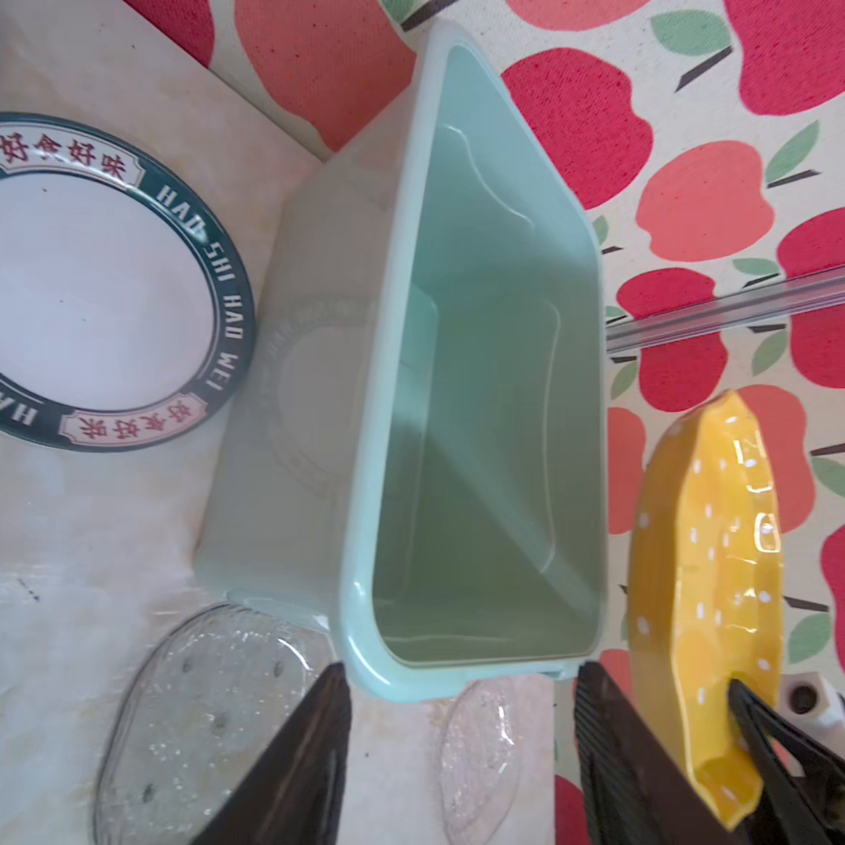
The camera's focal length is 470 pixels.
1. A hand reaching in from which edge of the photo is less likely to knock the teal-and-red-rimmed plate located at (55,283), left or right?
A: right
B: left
A
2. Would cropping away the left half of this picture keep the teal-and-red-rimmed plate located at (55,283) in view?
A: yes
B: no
B
